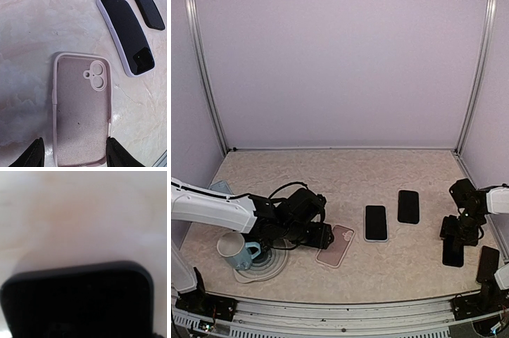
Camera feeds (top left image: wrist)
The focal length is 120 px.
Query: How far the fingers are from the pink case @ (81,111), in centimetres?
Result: 6.1 centimetres.
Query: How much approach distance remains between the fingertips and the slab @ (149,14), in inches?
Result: 7.6 inches ahead.
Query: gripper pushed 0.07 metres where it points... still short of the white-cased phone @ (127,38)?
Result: yes
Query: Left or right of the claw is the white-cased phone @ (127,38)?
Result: Right!
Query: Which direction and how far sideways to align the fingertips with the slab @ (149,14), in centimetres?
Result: It's 17.3 centimetres to the right.
